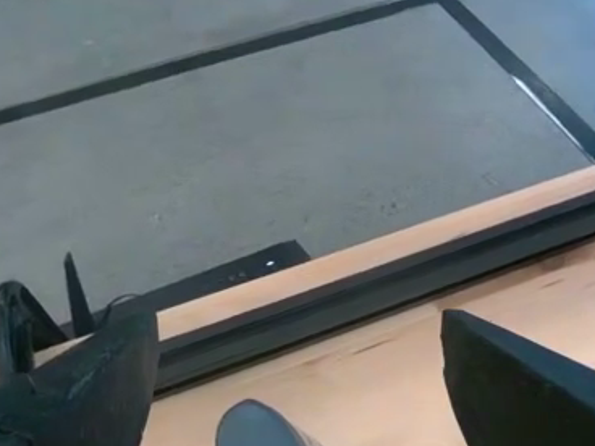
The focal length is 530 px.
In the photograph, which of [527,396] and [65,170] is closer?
[527,396]

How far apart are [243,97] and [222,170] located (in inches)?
13.10

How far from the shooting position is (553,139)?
5.250 feet

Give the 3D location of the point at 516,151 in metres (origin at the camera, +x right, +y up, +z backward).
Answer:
(0.632, 0.208, -1.574)

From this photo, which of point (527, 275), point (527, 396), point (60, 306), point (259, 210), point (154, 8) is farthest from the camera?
point (154, 8)

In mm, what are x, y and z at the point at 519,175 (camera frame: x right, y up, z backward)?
(621, 133, -1521)

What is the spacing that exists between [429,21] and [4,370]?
80.18 inches

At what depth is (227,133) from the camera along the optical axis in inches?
65.80

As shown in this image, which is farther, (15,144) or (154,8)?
(154,8)

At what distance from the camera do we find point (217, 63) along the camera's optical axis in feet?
6.20

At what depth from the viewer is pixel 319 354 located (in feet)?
0.84

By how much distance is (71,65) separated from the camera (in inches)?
75.69

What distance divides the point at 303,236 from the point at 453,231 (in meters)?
1.13

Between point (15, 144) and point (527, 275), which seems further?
point (15, 144)

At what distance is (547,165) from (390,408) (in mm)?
1477

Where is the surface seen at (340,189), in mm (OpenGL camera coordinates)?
(118, 93, -1511)

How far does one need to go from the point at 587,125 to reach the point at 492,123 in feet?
0.90

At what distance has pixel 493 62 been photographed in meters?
1.83

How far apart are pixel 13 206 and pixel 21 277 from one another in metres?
0.27

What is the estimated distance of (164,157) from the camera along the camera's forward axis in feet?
5.30

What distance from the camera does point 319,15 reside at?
2042mm

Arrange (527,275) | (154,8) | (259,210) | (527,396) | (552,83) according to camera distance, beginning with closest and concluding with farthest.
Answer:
(527,396)
(527,275)
(259,210)
(552,83)
(154,8)

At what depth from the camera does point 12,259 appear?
4.596ft
